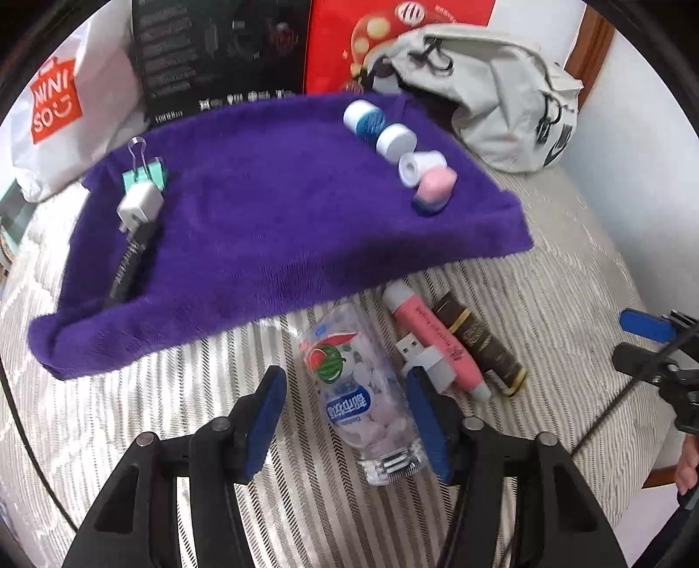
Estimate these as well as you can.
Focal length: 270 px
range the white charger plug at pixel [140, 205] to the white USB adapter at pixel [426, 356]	20.9 centimetres
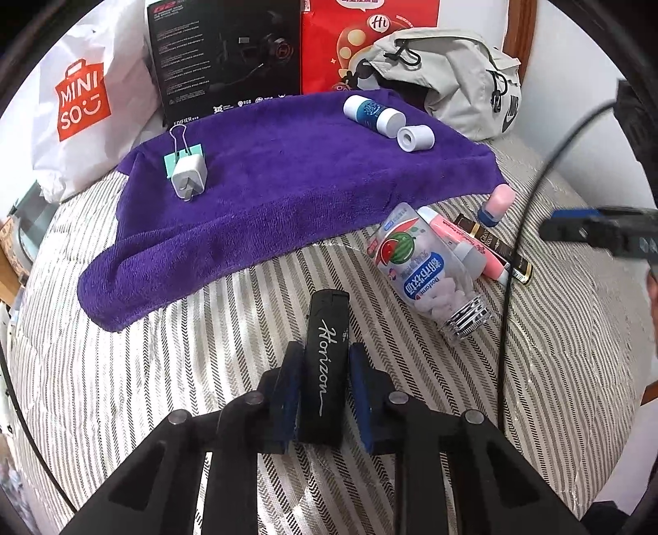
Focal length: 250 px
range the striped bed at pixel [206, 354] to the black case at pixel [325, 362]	6.6 centimetres
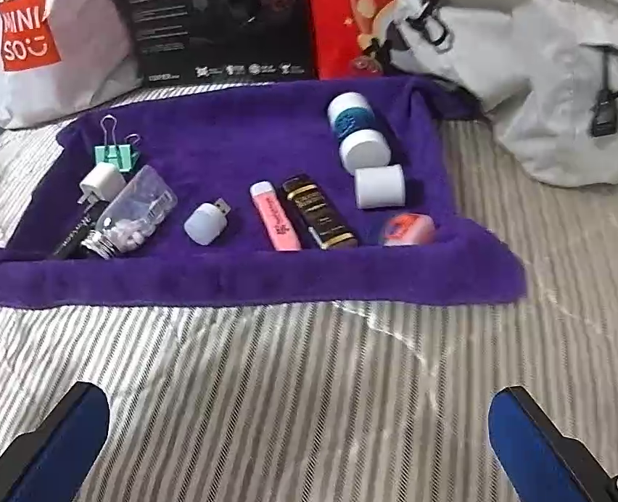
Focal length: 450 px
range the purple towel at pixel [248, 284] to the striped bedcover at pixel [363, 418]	10.5 centimetres
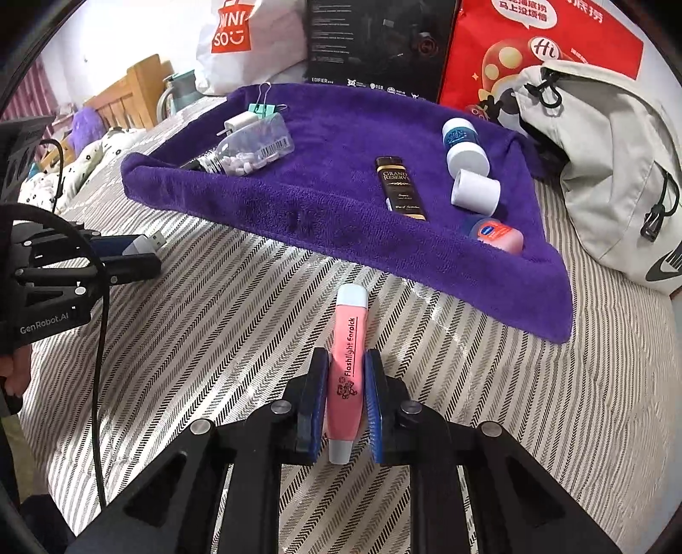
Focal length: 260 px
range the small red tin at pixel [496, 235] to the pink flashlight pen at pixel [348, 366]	10.9 centimetres
